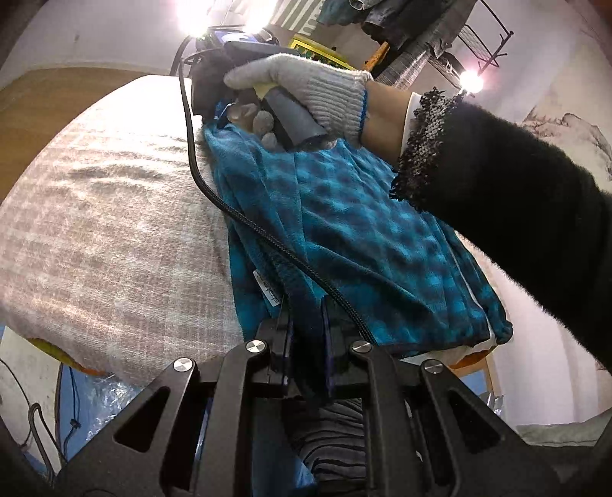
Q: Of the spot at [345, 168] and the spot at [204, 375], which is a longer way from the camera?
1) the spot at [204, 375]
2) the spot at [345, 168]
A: 2
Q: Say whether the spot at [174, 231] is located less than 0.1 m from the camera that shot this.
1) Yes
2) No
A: 2
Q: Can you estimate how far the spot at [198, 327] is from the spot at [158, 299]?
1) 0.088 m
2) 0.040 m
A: 2
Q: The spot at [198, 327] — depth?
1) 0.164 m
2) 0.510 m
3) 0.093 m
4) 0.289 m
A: 1
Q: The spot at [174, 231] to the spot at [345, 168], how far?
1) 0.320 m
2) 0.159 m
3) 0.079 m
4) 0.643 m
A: 1
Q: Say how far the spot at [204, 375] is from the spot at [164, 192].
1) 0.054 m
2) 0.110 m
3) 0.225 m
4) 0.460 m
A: 3
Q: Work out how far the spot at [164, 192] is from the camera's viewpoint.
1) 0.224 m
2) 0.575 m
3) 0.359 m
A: 1
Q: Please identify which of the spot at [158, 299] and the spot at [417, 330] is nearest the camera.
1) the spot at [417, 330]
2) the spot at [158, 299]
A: 2
